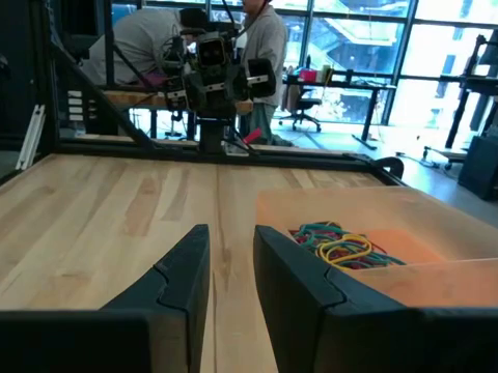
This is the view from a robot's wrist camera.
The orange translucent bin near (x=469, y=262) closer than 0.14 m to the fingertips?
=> no
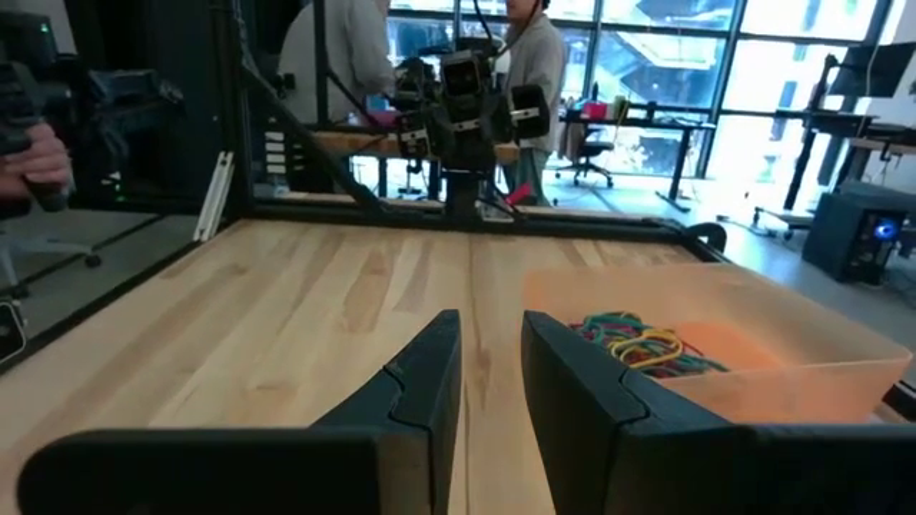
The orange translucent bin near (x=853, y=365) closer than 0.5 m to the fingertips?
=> yes
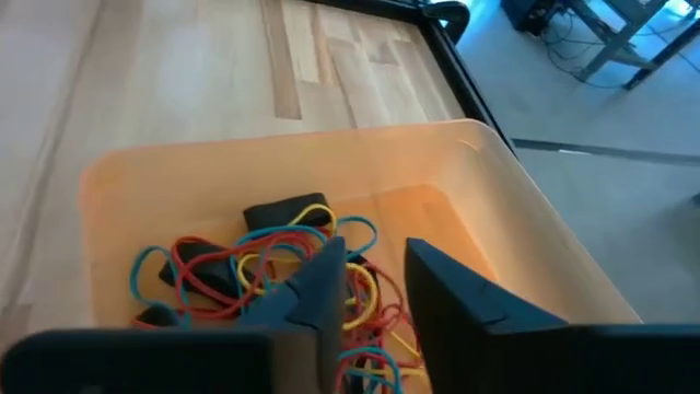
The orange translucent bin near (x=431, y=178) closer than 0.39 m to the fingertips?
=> yes
